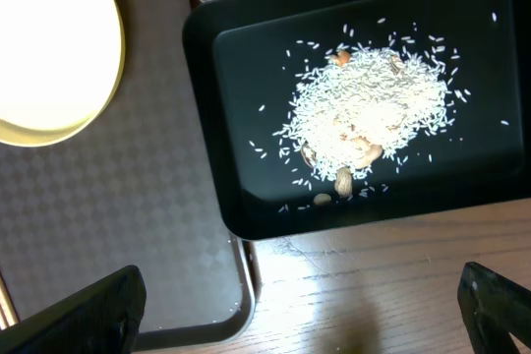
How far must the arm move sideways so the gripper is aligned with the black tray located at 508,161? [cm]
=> 18.3 centimetres to the right
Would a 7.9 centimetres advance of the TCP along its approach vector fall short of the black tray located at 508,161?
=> Yes
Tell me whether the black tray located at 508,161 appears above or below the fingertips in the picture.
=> Above
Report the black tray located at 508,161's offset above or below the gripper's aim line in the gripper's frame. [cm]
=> 3.1 centimetres down
